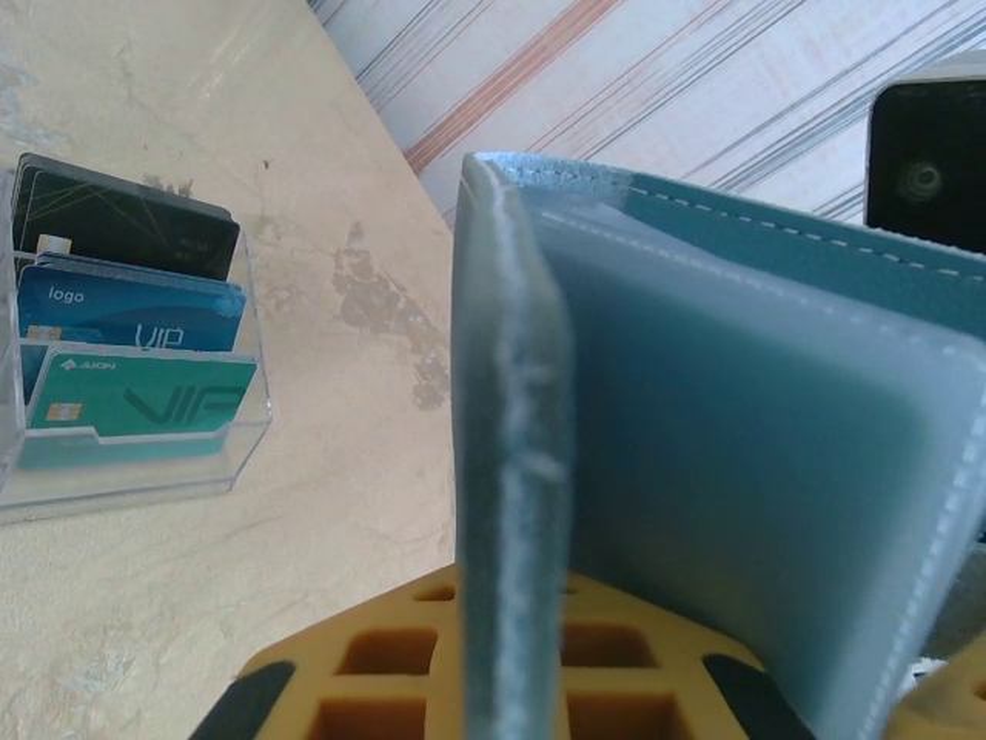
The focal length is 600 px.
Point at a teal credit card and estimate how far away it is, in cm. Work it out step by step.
Position in the image: (120, 392)
Endpoints: (37, 387), (240, 401)
Apparent size = √((240 − 37)² + (401 − 387)²) = 203 px
Actual size ≈ 8.4 cm
Depth = focal length × actual size ÷ apparent size = 600 × 8.4 ÷ 203 = 24.8 cm
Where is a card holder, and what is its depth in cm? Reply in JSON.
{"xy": [778, 400], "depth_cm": 5.8}
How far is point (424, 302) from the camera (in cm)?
53.6
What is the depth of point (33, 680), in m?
0.21
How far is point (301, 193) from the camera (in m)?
0.47
